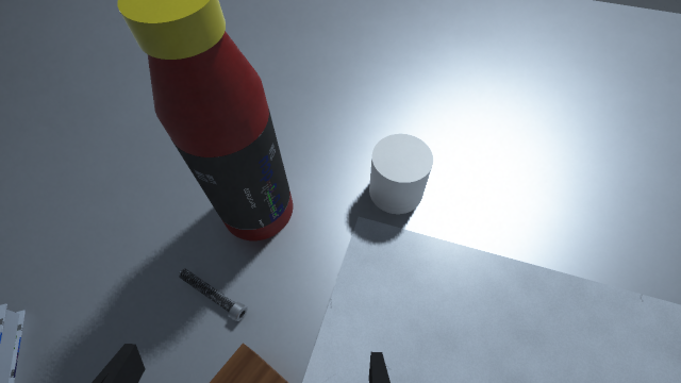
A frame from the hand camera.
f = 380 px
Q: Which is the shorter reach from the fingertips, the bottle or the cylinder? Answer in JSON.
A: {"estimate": "bottle"}
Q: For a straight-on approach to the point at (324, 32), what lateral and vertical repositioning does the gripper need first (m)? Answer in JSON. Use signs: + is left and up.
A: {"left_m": -0.002, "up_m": 0.052}
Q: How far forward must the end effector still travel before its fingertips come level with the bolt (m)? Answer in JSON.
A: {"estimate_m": 0.077}
